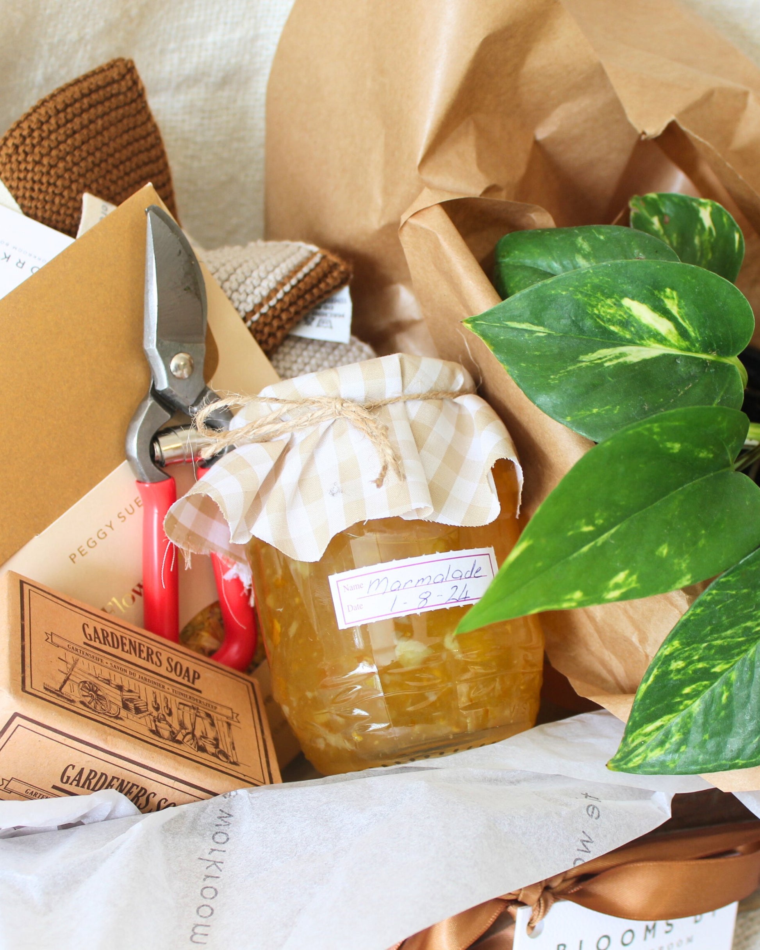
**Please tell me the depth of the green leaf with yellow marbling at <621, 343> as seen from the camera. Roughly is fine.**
about 290mm

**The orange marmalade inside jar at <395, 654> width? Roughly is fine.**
about 82mm

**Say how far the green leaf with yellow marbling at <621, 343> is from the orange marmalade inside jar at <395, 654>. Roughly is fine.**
about 108mm

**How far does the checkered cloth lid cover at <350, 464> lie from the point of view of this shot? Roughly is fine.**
about 314mm

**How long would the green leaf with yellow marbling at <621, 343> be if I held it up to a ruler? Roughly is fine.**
about 73mm

